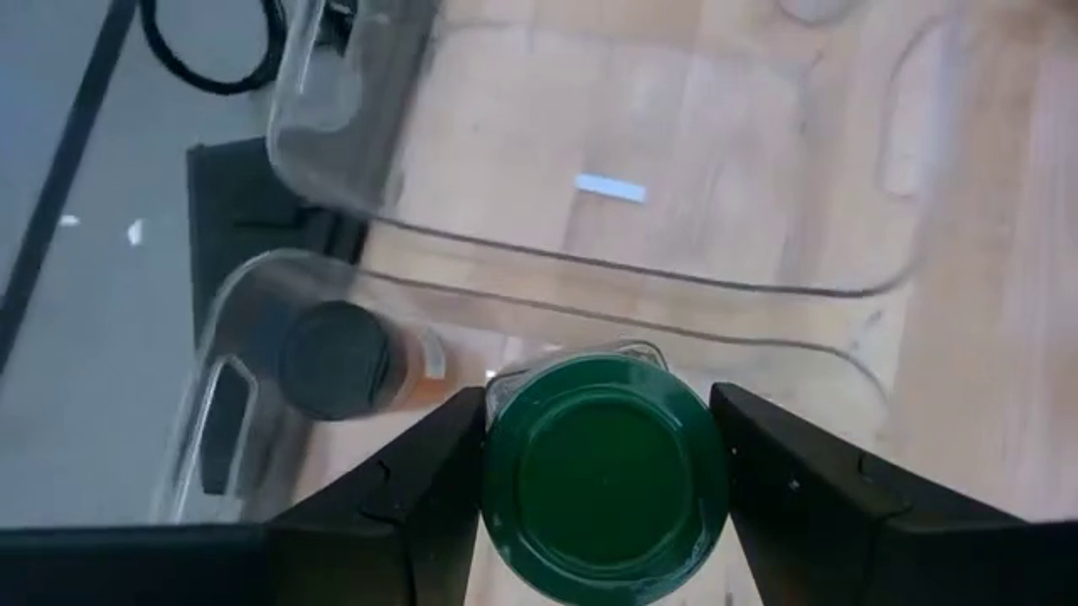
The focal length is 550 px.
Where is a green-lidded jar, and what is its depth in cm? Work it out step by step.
Position in the image: (608, 480)
Opposite edges: (484, 473), (726, 473)
Apparent size = 726 − 484 = 242 px
Physical size ≈ 4.1 cm
Distance = focal length × physical size / apparent size = 550 × 4.1 / 242 = 9.3 cm
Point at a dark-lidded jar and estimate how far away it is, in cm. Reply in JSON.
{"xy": [337, 357], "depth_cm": 19.7}
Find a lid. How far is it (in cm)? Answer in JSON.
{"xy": [504, 504], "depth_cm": 9.2}
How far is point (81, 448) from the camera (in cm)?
97.2
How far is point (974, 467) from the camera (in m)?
0.278
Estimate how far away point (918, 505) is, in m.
0.060
